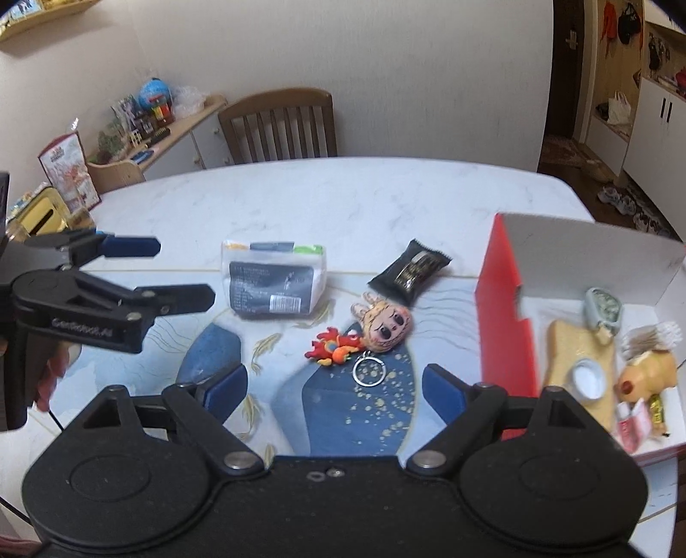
Depth of the wooden chair near (x=279, y=125) from the viewer?
[a] 243.7 centimetres
[b] 111.2 centimetres
[b] 111.2 centimetres
Depth of the black snack packet near (x=410, y=271) from the viewer?
[a] 133.0 centimetres
[b] 66.2 centimetres
[c] 32.9 centimetres
[d] 16.4 centimetres
[c] 32.9 centimetres
Depth of the blue patterned mat near (x=343, y=399) from the viewer?
[a] 27.3 centimetres
[b] 13.3 centimetres
[c] 6.4 centimetres
[d] 3.1 centimetres
[a] 27.3 centimetres
